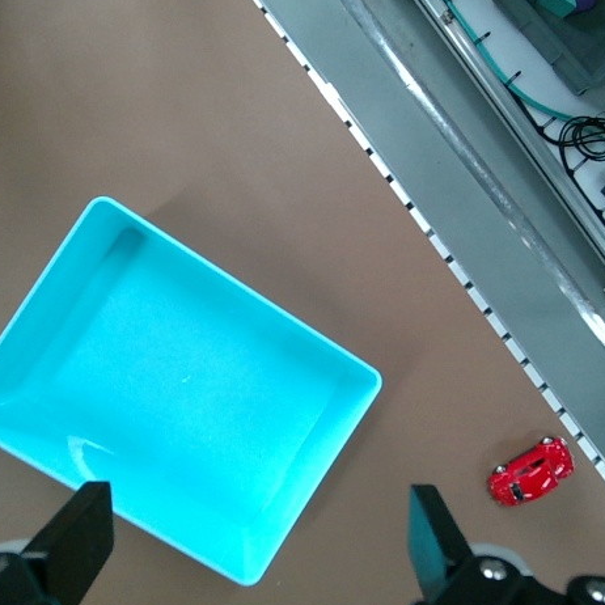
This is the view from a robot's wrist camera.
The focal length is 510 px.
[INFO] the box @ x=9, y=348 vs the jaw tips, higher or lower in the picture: higher
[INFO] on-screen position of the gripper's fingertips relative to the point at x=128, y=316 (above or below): below
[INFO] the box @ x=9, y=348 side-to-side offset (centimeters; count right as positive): -26
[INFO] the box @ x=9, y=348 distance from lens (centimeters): 47
